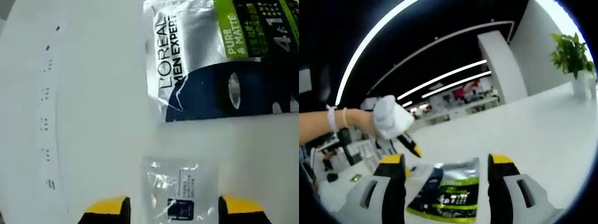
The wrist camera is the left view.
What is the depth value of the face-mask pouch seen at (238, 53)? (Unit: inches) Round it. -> 4 in
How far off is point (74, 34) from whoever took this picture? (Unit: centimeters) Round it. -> 20 cm
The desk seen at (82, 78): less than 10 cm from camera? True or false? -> false
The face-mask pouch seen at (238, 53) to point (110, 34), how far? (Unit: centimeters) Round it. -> 13 cm
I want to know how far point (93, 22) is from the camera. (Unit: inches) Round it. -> 7 in
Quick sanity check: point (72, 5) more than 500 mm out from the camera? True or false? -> false
